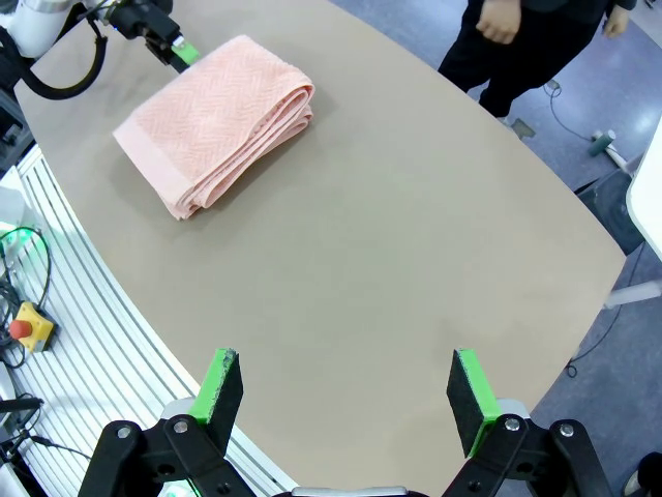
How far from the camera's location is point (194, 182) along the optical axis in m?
0.463

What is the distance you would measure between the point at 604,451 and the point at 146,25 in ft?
6.636

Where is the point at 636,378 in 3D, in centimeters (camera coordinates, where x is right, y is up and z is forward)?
(138.7, -56.1, 123.5)

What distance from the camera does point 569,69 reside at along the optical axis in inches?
63.88

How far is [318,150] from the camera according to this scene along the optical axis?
0.535m

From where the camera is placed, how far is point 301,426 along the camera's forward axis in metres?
0.449

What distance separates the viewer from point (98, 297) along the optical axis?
639mm

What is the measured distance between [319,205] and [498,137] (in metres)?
0.309

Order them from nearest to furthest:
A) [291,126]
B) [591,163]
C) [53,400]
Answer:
1. [291,126]
2. [53,400]
3. [591,163]

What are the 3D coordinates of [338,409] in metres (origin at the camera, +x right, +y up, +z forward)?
(0.009, -0.198, 0.454)

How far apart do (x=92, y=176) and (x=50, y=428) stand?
1.781 feet

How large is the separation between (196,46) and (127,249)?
1.288 ft

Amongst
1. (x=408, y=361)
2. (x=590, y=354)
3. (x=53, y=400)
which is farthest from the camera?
(x=590, y=354)

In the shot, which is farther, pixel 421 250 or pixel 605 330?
pixel 605 330

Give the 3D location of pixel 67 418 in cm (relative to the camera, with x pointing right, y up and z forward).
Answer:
(-54.4, -33.7, 58.4)

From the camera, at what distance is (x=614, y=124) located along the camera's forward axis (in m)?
1.539

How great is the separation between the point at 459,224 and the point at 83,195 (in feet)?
1.966

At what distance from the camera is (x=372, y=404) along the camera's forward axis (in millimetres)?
456

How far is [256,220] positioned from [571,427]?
47.2 centimetres

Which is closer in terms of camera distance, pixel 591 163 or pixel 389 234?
pixel 389 234

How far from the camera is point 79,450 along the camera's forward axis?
1.862ft

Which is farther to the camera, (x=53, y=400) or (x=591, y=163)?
(x=591, y=163)

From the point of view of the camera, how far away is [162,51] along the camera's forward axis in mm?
468
